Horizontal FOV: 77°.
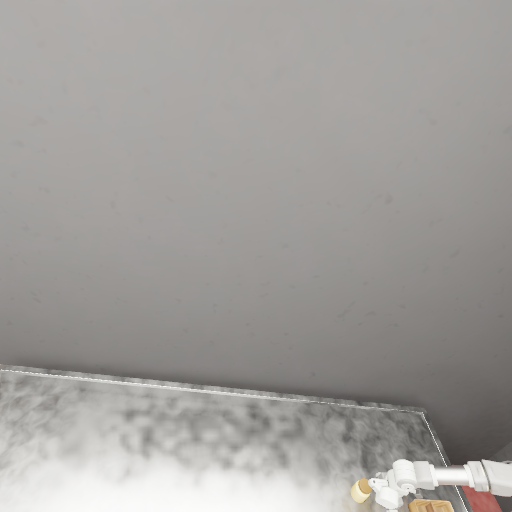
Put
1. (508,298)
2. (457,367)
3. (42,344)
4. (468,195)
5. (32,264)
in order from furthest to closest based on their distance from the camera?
1. (457,367)
2. (42,344)
3. (508,298)
4. (32,264)
5. (468,195)

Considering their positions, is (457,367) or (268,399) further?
(457,367)

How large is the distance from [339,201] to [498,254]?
0.719m

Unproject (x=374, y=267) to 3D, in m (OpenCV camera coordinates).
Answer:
(0.489, 0.047, 1.324)

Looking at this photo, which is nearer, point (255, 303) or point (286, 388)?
point (255, 303)

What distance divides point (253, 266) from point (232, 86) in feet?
2.160

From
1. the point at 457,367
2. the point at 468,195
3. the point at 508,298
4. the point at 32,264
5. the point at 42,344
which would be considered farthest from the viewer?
the point at 457,367

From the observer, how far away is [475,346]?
1615mm

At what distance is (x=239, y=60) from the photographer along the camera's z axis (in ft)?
2.964

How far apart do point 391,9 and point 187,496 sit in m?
1.693

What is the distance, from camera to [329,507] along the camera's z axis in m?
1.251

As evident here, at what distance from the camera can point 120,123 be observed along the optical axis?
99.4cm

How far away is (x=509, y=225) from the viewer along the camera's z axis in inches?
48.00

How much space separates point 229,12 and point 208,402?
1489 millimetres

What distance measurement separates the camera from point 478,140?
3.405ft

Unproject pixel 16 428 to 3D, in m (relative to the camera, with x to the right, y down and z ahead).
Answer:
(-0.942, 0.679, 1.263)

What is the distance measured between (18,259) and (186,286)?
666mm

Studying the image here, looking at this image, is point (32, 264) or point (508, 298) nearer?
point (32, 264)

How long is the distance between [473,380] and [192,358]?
154.5 centimetres

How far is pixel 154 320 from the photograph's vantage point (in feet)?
4.858

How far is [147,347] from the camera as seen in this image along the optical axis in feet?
5.204

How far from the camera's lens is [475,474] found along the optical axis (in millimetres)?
969

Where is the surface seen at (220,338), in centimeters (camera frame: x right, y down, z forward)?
(-17.2, 40.0, 155.6)
